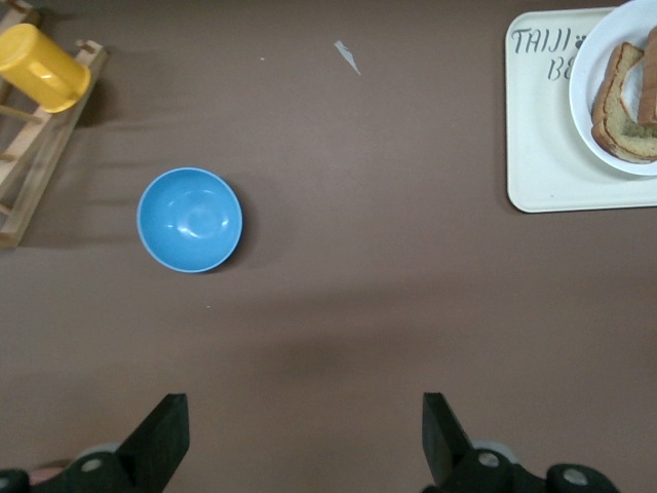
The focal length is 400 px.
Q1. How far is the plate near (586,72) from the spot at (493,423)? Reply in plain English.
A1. My estimate is 50.6 centimetres.

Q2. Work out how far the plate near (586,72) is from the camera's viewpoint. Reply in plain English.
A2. Maybe 52.3 centimetres.

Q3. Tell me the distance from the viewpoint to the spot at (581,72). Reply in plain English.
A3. Roughly 51.9 centimetres from the viewpoint.

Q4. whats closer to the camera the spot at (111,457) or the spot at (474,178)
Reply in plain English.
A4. the spot at (111,457)

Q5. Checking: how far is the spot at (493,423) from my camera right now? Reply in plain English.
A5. Somewhere near 58.4 centimetres.

